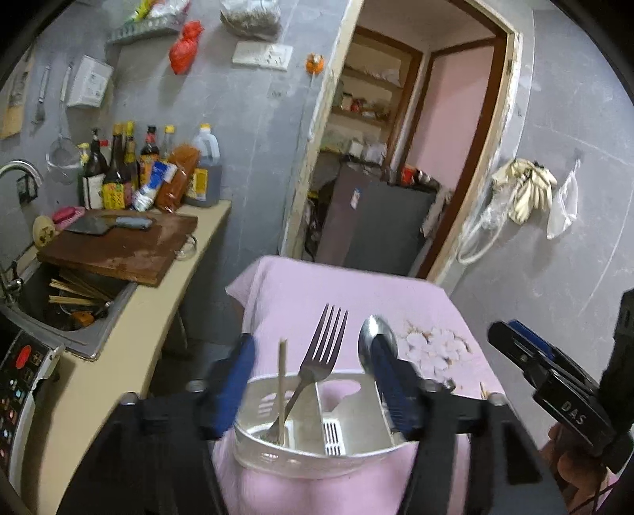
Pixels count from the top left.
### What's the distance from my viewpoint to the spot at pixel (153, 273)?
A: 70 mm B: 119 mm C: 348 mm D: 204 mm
C

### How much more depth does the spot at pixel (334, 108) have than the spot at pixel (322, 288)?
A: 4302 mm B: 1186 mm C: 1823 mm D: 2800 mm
B

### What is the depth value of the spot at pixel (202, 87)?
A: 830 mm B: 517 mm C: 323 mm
B

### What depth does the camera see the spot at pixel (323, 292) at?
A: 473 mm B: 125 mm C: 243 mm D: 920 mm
A

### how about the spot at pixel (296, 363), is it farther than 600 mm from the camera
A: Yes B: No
B

